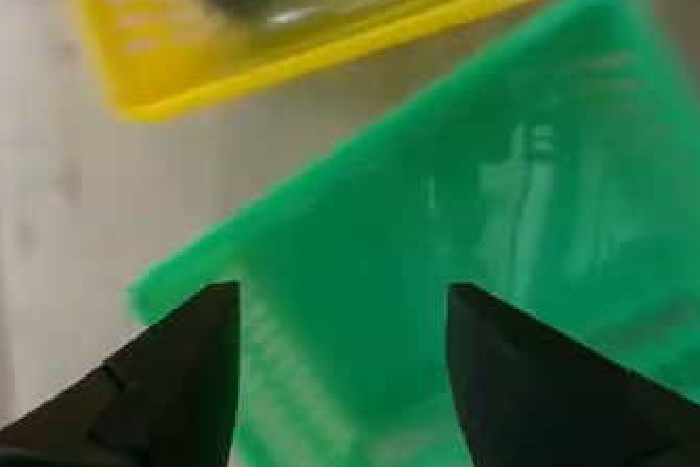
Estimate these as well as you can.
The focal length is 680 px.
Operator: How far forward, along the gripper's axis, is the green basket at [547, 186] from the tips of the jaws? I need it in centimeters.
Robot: 11 centimetres
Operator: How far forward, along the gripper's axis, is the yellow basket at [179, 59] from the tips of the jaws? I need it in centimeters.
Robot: 10 centimetres
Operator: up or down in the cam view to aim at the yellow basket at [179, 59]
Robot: up
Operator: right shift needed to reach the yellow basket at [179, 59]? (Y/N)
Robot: N
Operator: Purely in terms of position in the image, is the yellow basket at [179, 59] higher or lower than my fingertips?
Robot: higher
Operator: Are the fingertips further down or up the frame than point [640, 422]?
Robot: up
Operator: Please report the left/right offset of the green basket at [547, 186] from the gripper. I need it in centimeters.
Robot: right 7 centimetres
